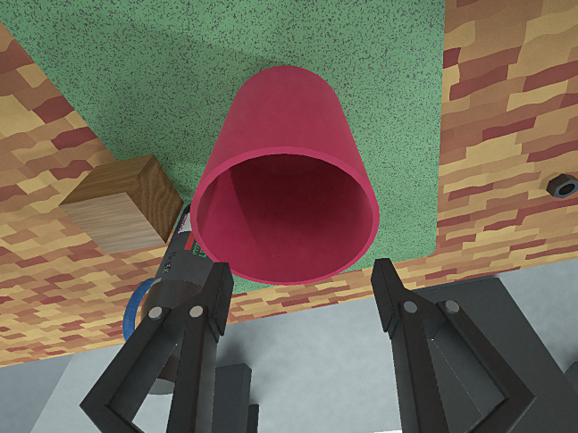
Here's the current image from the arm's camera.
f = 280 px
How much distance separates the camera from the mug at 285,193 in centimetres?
22.3 cm
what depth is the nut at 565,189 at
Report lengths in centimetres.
25.3 cm
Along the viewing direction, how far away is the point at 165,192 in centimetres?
24.1 cm
